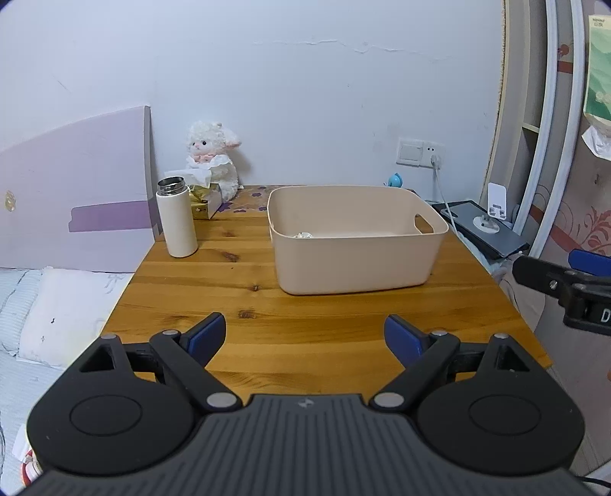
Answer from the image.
> Let me know the depth of the beige bin at pixel (355, 244).
[A] 213 mm
[B] 397 mm
[C] 742 mm
B
> distance from camera to the surface at (113, 236)?
[A] 508 mm
[B] 325 mm
[C] 796 mm
[D] 1245 mm
C
> Find the real distance, not the image one, between the surface at (385, 378) and the beige bin at pixel (355, 244).
[A] 47 mm
[B] 188 mm
[C] 74 mm
[D] 118 mm
B
> How far would I have to move to get from the surface at (531, 125) to the surface at (125, 47) in a straight line?
[A] 801 mm
[B] 2419 mm
[C] 461 mm
[D] 1392 mm
D
> Please determine whether the surface at (333, 11) is closer to the camera than the surface at (419, 111).
[A] Yes
[B] No
A
